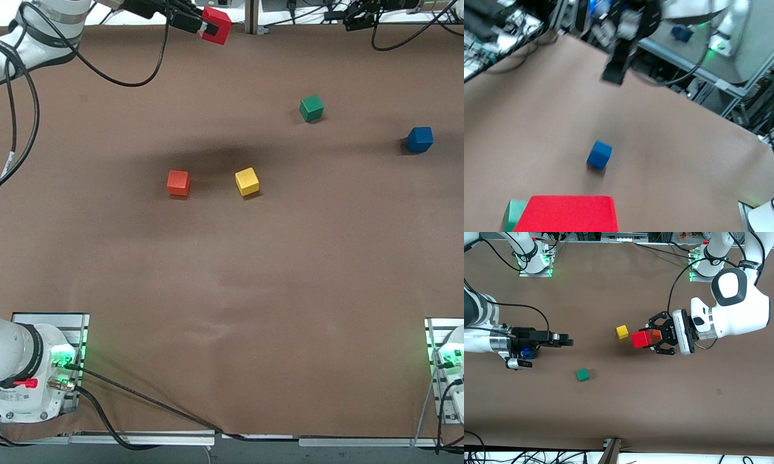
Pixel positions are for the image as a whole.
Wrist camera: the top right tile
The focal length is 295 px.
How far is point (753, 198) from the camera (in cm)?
103.8
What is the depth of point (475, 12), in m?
1.127
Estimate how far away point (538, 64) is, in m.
1.127
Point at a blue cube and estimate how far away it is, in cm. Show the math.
Pixel: (600, 155)
Edge pixels: (594, 168), (605, 143)
Apparent size = √((605 - 594)² + (168 - 143)²) = 27 px
Physical size ≈ 7.7 cm
Distance from the camera = focal length × physical size / apparent size = 295 × 7.7 / 27 = 84.1 cm
